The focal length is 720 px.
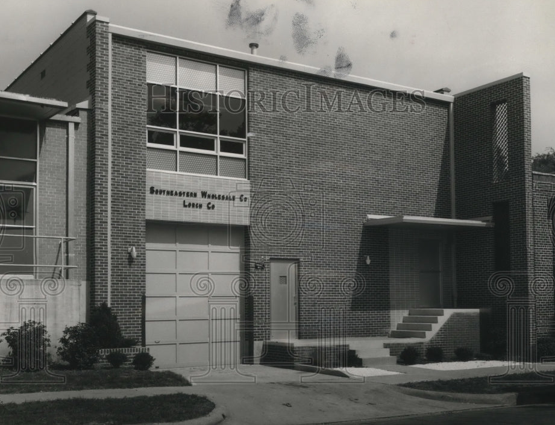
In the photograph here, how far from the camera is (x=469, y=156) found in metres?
23.0

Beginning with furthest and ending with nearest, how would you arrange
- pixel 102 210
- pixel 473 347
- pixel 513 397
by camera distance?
pixel 473 347 → pixel 102 210 → pixel 513 397

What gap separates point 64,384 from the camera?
44.0ft

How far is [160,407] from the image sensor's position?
1119cm

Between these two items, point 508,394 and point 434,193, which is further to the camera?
point 434,193

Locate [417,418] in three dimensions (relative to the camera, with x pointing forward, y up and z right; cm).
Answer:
(1224, -348, 238)

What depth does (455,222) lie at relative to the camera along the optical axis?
2120 centimetres

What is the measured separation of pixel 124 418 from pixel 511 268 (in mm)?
14413

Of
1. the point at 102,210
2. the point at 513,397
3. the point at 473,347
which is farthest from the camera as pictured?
the point at 473,347

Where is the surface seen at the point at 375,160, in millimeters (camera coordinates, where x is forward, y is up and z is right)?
(21700, 1569, 2939)

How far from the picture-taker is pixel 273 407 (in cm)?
1240

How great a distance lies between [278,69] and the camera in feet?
66.2

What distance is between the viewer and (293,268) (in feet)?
65.4

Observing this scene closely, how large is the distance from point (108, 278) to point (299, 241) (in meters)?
5.64

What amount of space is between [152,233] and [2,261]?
3611 mm

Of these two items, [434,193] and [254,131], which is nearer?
[254,131]

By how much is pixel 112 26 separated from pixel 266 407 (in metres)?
9.91

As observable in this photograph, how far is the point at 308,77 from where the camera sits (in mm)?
20792

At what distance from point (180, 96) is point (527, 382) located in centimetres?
1062

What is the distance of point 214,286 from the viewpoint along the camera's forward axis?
1872 centimetres

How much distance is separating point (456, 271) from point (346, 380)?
8.71m

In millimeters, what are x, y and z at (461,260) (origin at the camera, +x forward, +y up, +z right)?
(22977, -1510, 5848)

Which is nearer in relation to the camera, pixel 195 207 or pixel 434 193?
pixel 195 207
